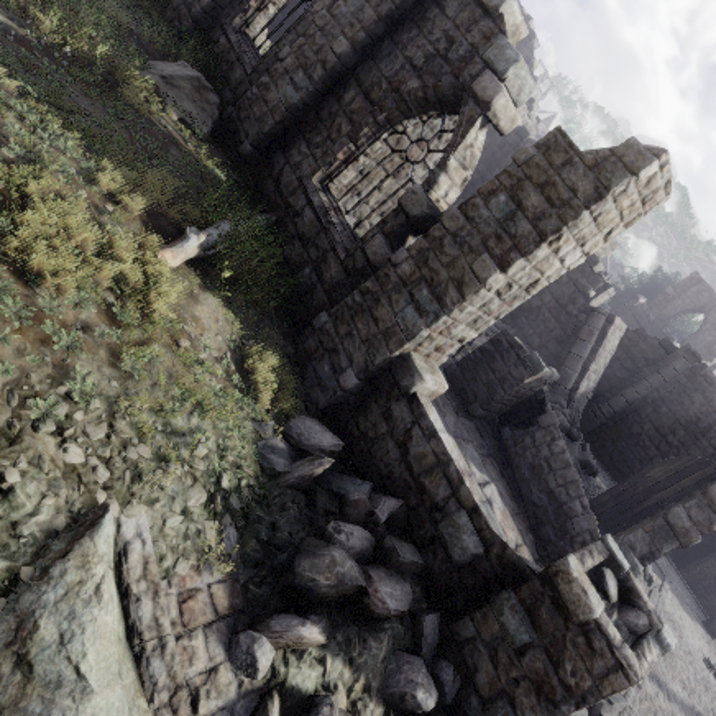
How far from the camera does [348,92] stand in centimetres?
943

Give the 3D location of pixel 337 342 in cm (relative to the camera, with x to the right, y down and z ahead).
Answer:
(-29, -27, 828)

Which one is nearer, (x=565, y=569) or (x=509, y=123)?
(x=565, y=569)

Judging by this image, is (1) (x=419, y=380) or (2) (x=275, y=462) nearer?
(2) (x=275, y=462)

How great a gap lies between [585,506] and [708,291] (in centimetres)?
3319

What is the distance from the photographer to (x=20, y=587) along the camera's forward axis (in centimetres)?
406

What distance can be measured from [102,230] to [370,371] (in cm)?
390

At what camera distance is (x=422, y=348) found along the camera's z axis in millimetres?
7941

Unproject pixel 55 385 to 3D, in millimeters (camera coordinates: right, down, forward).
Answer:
(-2641, 215, 4935)

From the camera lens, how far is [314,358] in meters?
8.47

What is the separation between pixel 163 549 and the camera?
200 inches

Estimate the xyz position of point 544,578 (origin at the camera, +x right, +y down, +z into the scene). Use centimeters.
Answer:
(217, 252, 607)

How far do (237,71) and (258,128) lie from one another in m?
2.33

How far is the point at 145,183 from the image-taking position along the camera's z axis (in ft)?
23.9

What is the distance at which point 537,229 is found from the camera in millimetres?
6716

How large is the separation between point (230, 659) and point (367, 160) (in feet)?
26.5

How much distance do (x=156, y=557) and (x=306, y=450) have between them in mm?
2524

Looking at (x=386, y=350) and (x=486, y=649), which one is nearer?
(x=486, y=649)

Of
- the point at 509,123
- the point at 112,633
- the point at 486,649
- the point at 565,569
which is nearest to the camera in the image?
the point at 112,633

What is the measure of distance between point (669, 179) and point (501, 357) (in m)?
5.89

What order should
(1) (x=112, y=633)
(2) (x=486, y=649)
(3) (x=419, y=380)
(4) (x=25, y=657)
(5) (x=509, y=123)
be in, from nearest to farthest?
1. (4) (x=25, y=657)
2. (1) (x=112, y=633)
3. (2) (x=486, y=649)
4. (3) (x=419, y=380)
5. (5) (x=509, y=123)

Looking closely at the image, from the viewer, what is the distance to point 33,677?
3.70 meters

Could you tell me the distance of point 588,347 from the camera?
19.5m
